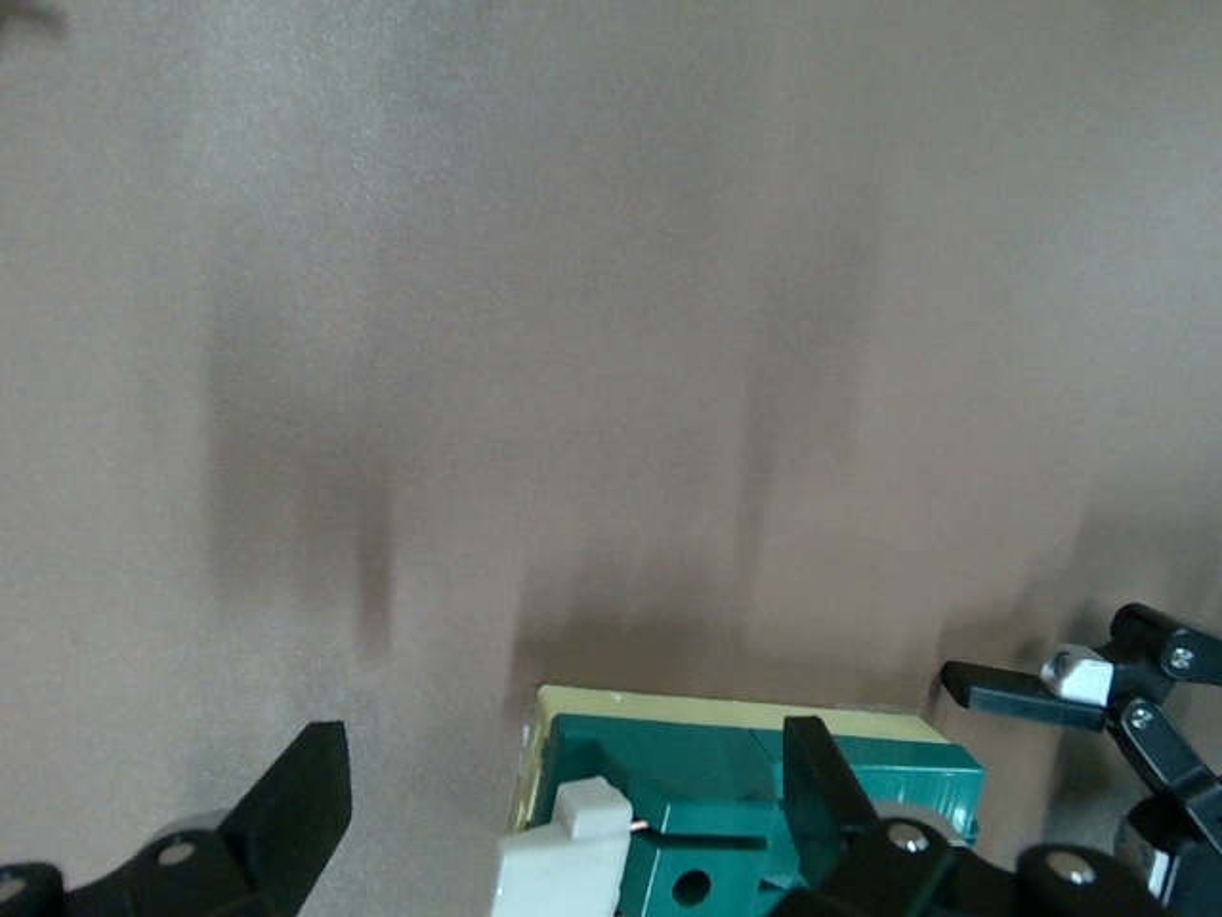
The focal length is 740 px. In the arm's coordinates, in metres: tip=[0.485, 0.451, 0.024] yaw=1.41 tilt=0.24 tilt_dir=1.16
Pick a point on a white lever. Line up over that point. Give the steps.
White lever: pixel (564, 849)
Where the gripper would land: (557, 703)
Offset right in the image: about -0.005 m
Offset up in the image: about -0.013 m
Image right, in the arm's axes = (cos(yaw), sin(yaw)) = (cos(1.41), sin(1.41)) = (0.160, 0.987)
Image up, in the arm's axes = (-sin(yaw), cos(yaw)) = (-0.987, 0.160)
Move = offset right * image right + offset up * image up = -0.005 * (0.160, 0.987) + (-0.013) * (-0.987, 0.160) = (0.012, -0.007) m
Target = tip + move = (0.485, 0.451) + (0.012, -0.007) = (0.497, 0.444) m
Length of the move = sqrt(0.012^2 + (-0.007)^2) = 0.014 m
Lined up already (within 0.02 m)? 0.014 < 0.02, so yes
